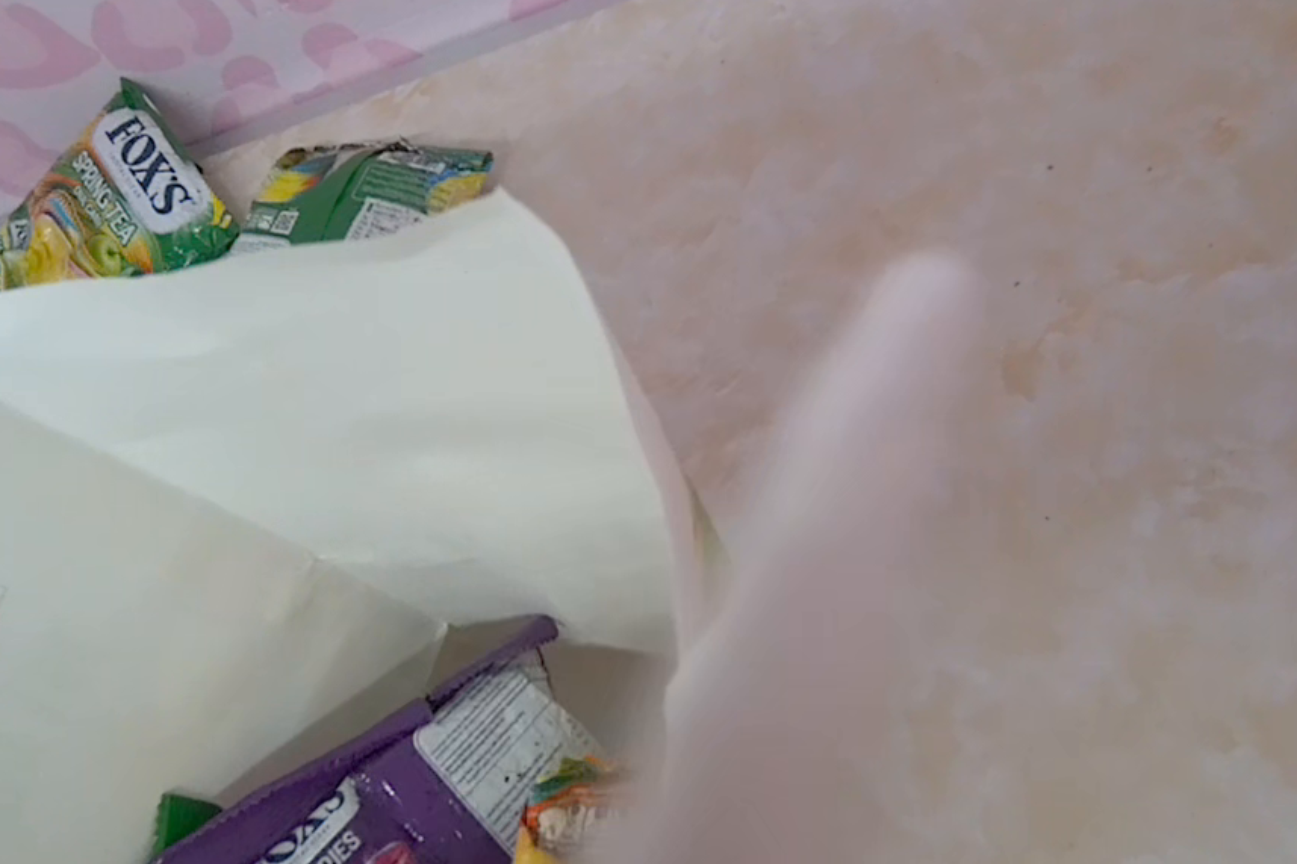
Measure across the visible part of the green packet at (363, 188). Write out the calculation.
True size ≈ 11.9 cm
Endpoints: (255, 201), (491, 173)
Apparent size = √((491 − 255)² + (201 − 173)²) = 238 px
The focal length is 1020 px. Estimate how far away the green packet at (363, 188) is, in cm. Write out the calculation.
Depth = focal length × true size ÷ apparent size = 1020 × 11.9 ÷ 238 = 51.0 cm
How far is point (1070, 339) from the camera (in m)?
0.372
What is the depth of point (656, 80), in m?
0.485
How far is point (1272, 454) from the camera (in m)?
0.336
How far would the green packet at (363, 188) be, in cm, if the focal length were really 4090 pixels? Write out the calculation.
Depth = focal length × true size ÷ apparent size = 4090 × 11.9 ÷ 238 = 204.5 cm
